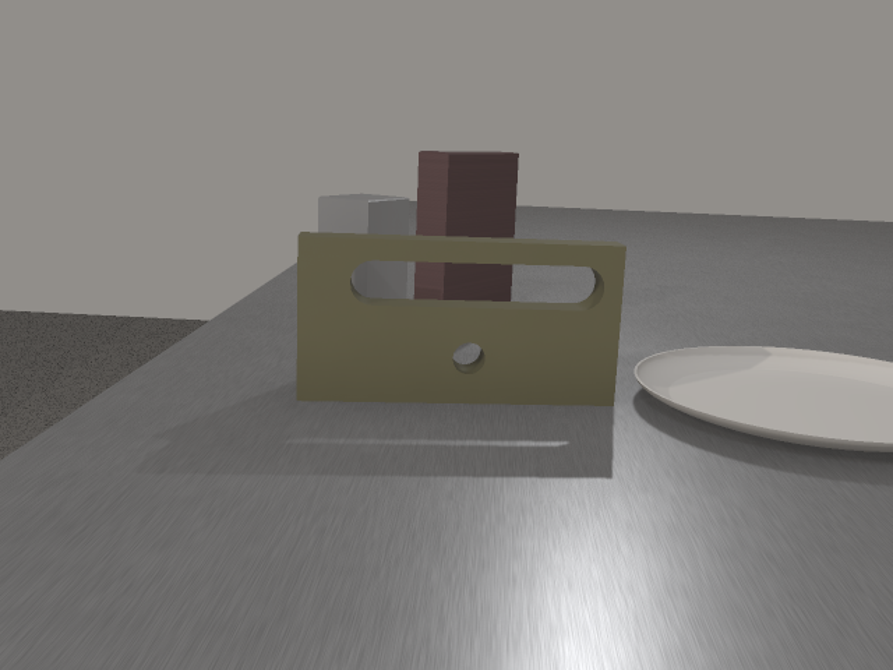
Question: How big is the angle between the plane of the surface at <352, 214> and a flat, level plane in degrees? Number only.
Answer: 90

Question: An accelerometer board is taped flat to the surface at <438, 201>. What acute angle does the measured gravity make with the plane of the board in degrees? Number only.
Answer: 0

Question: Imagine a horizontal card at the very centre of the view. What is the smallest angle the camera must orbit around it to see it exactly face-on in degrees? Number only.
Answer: 78

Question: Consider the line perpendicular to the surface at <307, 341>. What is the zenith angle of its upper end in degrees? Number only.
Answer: 90

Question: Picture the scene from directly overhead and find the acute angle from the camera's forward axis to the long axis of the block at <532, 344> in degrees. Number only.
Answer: 85

